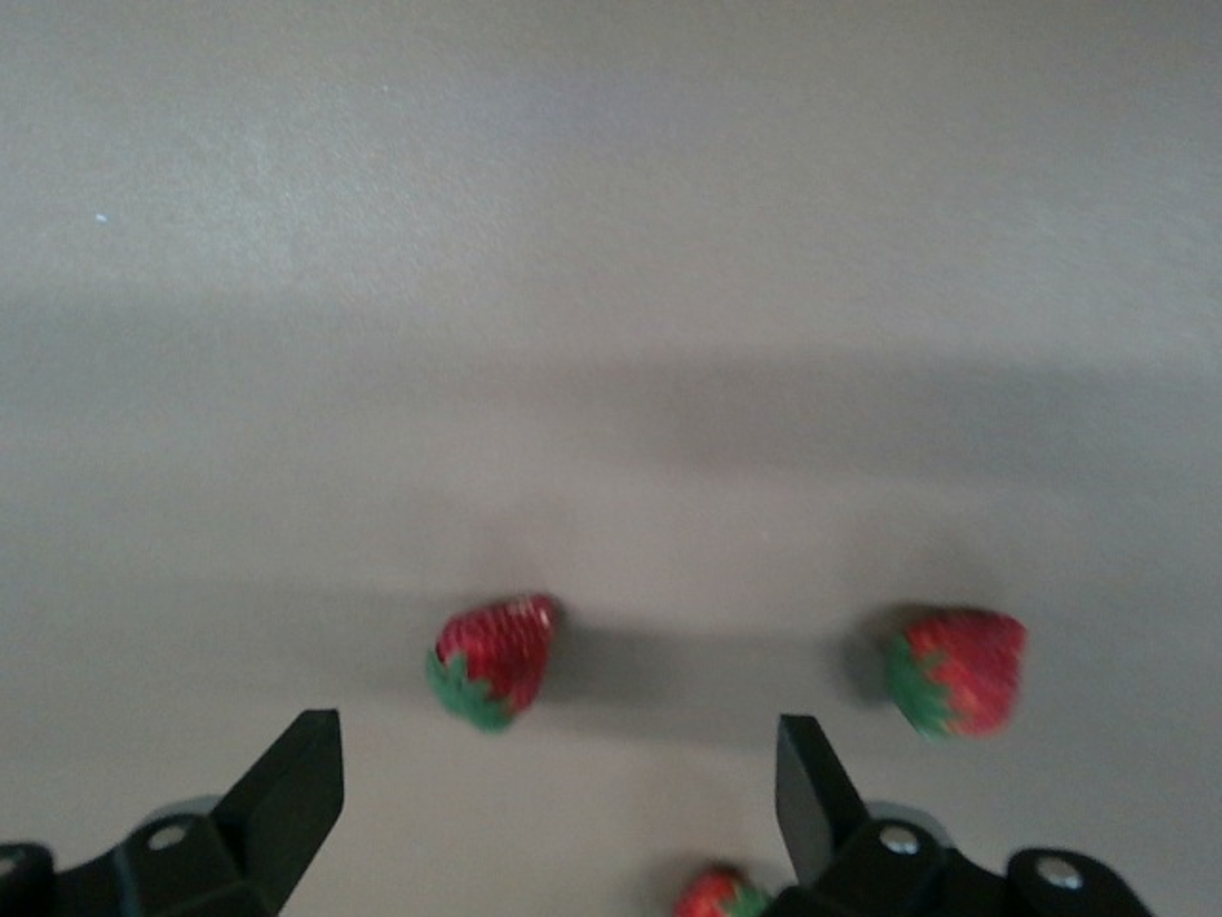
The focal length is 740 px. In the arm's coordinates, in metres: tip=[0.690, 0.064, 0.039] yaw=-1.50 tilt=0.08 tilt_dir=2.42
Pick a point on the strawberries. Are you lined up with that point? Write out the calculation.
Strawberries: pixel (497, 658)
Spot straight below the gripper: (585, 647)
Gap right in the picture ≈ -0.020 m
Gap up in the picture ≈ 0.007 m
Picture right, in the arm's axes = (cos(yaw), sin(yaw)) = (cos(-1.50), sin(-1.50)) = (0.071, -0.997)
Picture up, in the arm's axes = (-sin(yaw), cos(yaw)) = (0.997, 0.071)
Move = gap right × picture right + gap up × picture up = -0.020 × (0.071, -0.997) + 0.007 × (0.997, 0.071) = (0.006, 0.020) m
New position = tip + move = (0.690, 0.064) + (0.006, 0.020) = (0.696, 0.084) m
Distance to move = √(0.006² + 0.020²) = 0.021 m
Lined up (within 0.02 m)? 0.021 ≥ 0.02, so no
